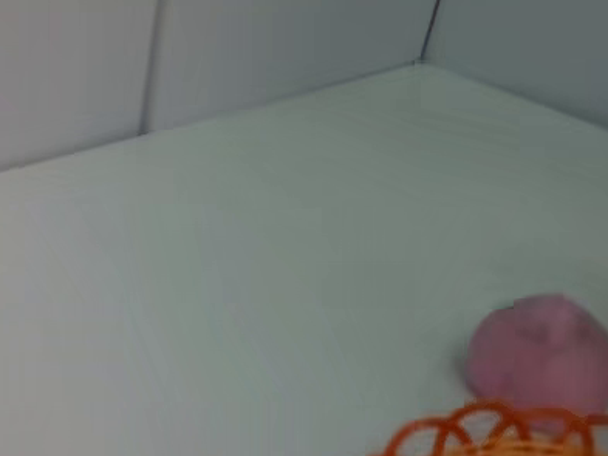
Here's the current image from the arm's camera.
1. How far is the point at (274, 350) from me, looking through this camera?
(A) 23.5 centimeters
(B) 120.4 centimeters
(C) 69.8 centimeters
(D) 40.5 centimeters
(D)
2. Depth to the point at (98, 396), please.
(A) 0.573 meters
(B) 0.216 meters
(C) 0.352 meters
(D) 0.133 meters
(C)
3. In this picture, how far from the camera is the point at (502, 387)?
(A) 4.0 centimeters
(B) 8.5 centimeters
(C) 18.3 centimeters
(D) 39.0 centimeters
(D)
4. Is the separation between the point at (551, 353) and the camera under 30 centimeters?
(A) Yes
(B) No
(B)
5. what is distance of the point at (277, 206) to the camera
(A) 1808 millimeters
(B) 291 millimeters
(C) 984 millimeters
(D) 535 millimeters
(D)
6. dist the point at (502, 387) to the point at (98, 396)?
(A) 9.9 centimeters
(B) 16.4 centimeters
(B)
